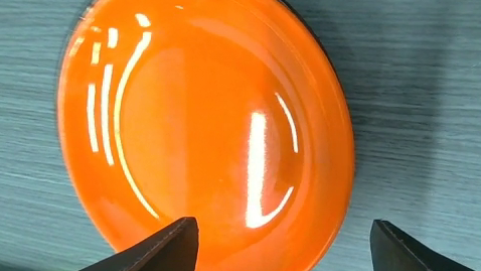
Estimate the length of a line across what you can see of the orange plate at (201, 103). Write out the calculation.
True size ≈ 14.7 cm
Edges: (69, 43), (344, 216)
Apparent size = √((344 - 69)² + (216 - 43)²) = 325 px
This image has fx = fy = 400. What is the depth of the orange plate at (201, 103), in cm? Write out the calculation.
Distance = focal length × true size / apparent size = 400 × 14.7 / 325 = 18.1 cm
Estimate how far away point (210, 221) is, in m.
0.202
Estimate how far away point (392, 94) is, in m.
0.171
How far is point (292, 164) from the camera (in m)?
0.177
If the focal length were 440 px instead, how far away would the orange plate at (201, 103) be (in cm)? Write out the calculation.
Distance = focal length × true size / apparent size = 440 × 14.7 / 325 = 19.9 cm
